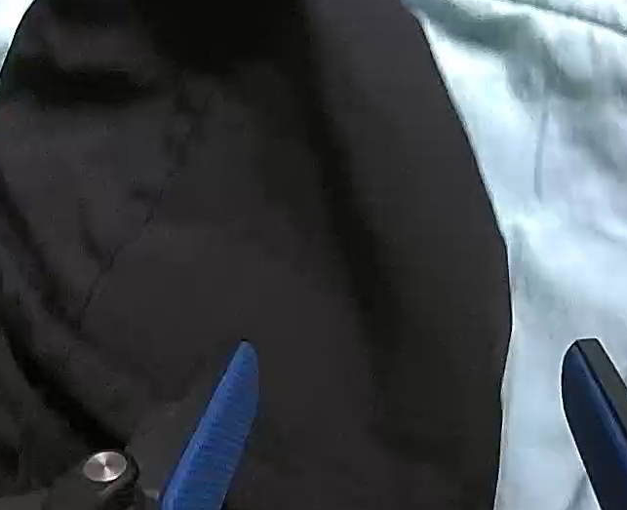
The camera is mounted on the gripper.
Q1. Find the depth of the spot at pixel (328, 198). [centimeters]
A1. 17.8

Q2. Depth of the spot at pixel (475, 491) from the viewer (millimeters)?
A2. 154

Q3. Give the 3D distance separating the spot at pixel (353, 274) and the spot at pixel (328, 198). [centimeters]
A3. 2.4

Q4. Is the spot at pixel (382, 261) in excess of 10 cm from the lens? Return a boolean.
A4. True

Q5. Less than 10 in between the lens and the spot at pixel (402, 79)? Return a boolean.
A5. True

